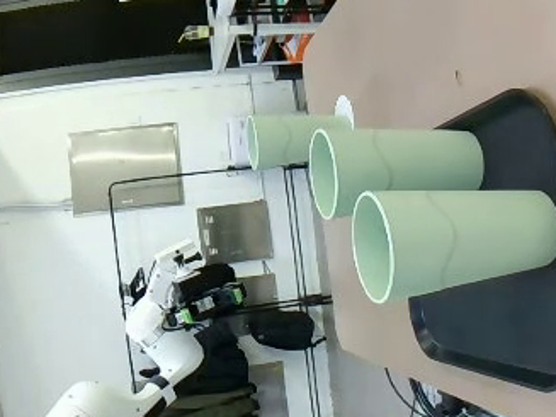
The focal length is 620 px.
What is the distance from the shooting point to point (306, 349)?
3.97 m

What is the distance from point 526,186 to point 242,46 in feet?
11.09

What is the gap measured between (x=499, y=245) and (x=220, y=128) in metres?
4.02

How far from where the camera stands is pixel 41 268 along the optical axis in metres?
4.01

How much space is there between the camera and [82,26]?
4273 millimetres

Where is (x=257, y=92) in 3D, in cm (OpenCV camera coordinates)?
(-14.7, -84.3, 444.7)

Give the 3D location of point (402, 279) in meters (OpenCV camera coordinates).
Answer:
(0.090, 0.051, 0.439)

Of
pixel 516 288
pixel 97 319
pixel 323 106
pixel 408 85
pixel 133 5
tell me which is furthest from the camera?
pixel 133 5

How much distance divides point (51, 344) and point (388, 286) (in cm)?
398.2

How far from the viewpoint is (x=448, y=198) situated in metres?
0.47

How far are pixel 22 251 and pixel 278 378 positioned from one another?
78.59 inches

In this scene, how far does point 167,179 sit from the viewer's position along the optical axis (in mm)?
4265

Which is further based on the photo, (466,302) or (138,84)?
(138,84)

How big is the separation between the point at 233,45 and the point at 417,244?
337.8cm

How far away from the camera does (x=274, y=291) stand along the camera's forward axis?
4.34m

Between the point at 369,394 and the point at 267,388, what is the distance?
0.95 m

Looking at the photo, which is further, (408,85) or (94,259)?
(94,259)

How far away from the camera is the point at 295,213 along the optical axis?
4425mm

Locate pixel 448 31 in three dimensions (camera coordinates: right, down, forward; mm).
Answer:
(180, -193, 632)

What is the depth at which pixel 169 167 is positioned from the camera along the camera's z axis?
4281 millimetres

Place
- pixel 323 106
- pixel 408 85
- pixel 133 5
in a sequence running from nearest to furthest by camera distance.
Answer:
pixel 408 85
pixel 323 106
pixel 133 5

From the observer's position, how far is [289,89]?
14.721 feet
